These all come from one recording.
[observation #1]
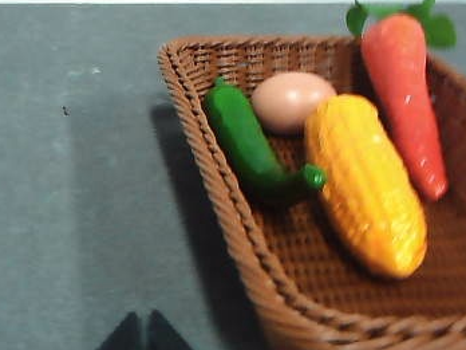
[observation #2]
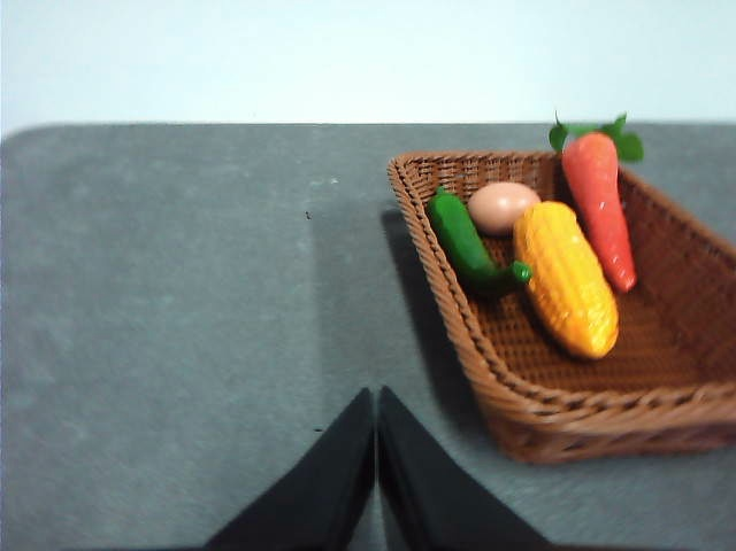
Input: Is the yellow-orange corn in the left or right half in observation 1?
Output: right
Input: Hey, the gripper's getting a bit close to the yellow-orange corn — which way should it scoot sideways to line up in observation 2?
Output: right
